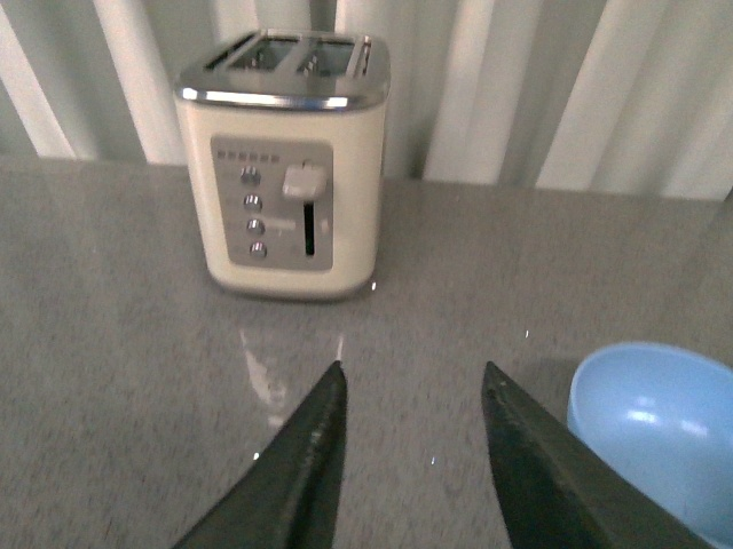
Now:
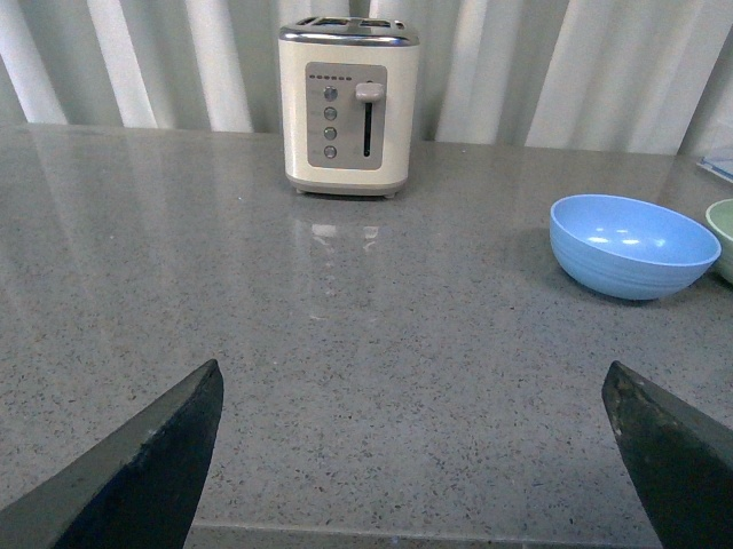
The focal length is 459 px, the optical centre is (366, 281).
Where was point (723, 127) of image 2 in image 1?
out of view
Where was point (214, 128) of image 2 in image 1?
[148, 158]
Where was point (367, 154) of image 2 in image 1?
[310, 254]
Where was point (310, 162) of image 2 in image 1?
[233, 262]
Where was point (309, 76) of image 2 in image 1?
[218, 153]
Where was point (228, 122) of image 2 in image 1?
[163, 152]
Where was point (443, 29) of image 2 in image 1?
[434, 38]
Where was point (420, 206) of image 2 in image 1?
[390, 312]
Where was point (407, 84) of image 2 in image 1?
[365, 162]
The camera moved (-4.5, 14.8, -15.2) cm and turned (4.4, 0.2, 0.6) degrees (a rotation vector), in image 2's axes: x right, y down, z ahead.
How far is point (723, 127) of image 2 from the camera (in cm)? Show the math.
Same point in image 1: out of view, so can't triangulate
Depth by eye ~ 76.2 cm
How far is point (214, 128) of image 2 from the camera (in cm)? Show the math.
Same point in image 1: (148, 158)
Lens distortion: small
Corrected for the turn = (148, 158) rotated by (-4.4, -0.2, -0.6) degrees = (149, 197)
Shift in y = 197 - 128 = 69 px
Pixels from centre = 197 - 281 = -84 px
Depth = (focal length * move down - pixels from centre * move ahead) / shift = (459 * 14.8 - (-84) * (-15.2)) / 69 = (6793.2 - 1276.8) / 69 = 5516.4 / 69 = 79.9 cm
